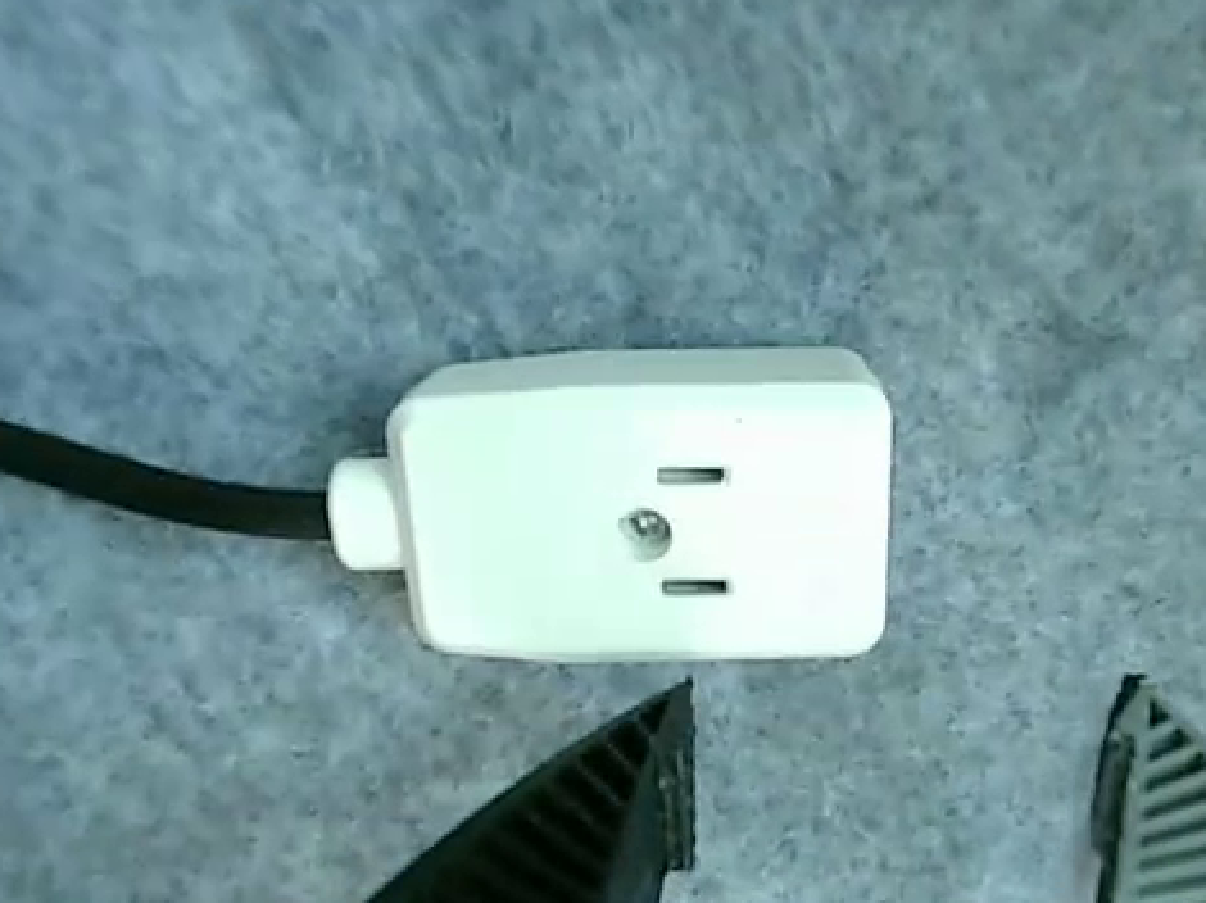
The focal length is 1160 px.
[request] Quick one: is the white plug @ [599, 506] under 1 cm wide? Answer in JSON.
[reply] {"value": false}
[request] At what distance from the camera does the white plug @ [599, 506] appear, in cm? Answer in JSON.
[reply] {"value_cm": 11.5}
